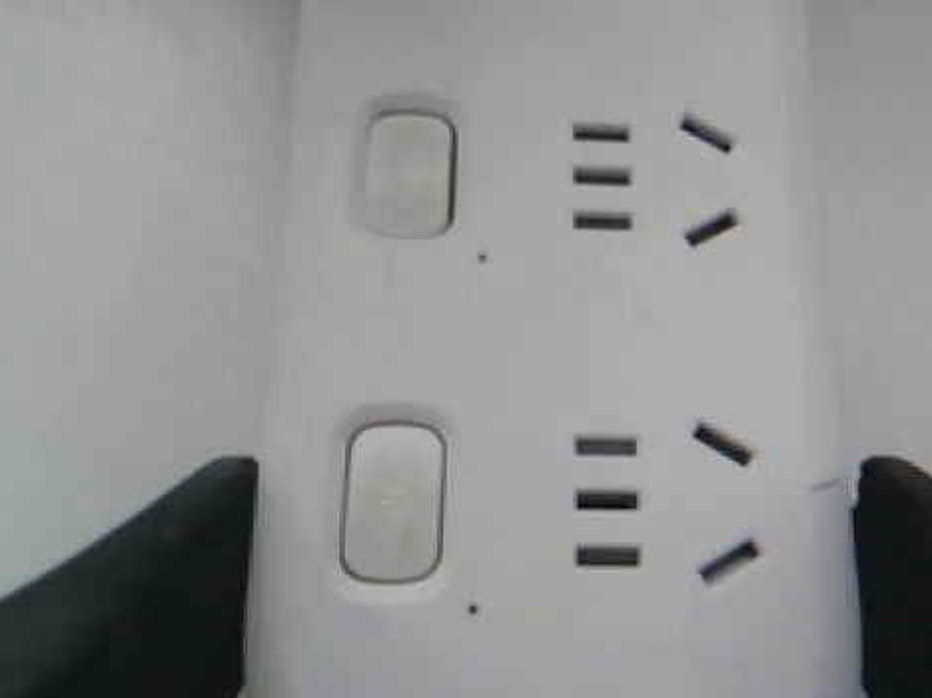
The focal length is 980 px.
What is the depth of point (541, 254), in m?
0.123
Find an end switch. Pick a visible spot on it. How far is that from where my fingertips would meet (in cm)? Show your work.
Where the fingertips would meet: pixel (567, 568), depth: about 12.0 cm
End switch: pixel (394, 499), depth: about 11.3 cm
Forward = object depth - fingertip depth = 11.3 - 12.0 = -0.7 cm
Right of the fingertips: about -2.0 cm
Down from the fingertips: about -1.0 cm
Distance = sqrt(forward^2 + right^2 + down^2) = sqrt((-0.7)^2 + (-2.0)^2 + (-1.0)^2) = 2.3 cm
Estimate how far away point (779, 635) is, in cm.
11.2
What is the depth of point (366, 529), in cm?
11.2
